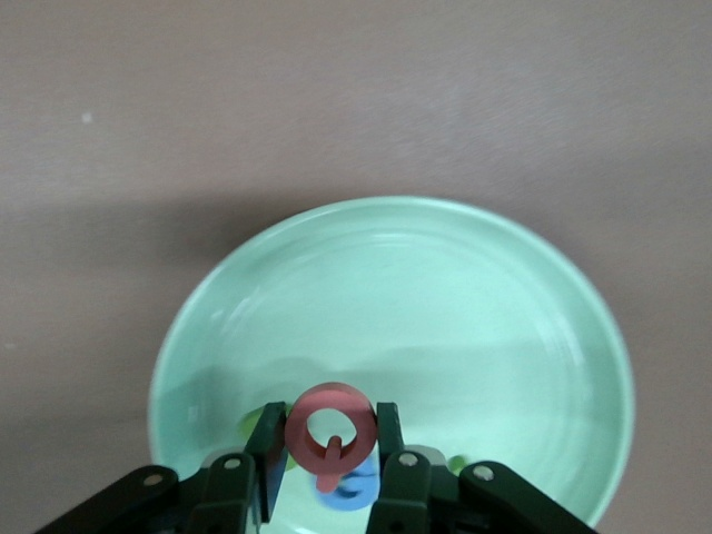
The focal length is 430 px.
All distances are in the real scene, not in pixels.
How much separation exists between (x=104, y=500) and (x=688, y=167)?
9.19 inches

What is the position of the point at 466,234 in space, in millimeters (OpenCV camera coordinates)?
(42, -14, 168)

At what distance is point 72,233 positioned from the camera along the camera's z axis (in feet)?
0.601

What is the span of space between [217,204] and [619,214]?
0.171 m

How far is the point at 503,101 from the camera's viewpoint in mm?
173

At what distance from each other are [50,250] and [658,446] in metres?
0.294

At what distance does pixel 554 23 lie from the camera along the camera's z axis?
16.6cm

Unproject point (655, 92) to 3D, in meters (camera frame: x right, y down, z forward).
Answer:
(0.120, -0.071, 0.172)

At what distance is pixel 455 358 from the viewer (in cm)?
19.1

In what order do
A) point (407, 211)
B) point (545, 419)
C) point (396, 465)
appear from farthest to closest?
point (545, 419), point (407, 211), point (396, 465)

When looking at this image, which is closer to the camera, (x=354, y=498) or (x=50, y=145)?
(x=50, y=145)

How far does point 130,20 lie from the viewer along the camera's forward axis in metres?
0.166

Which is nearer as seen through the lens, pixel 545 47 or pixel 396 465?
pixel 396 465

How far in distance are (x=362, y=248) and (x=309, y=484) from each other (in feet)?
0.382

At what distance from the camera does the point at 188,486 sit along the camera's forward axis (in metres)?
0.114

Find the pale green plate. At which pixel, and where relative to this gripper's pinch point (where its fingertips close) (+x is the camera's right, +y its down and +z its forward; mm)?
(392, 205), offset (23, -83, -4)

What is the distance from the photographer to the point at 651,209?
0.182 meters

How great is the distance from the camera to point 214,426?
0.193 metres
